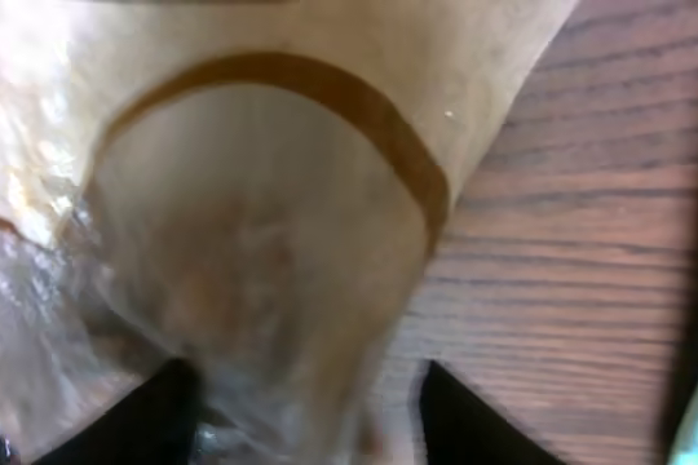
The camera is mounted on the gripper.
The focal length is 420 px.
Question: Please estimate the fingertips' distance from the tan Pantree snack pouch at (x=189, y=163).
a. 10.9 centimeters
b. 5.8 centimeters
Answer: b

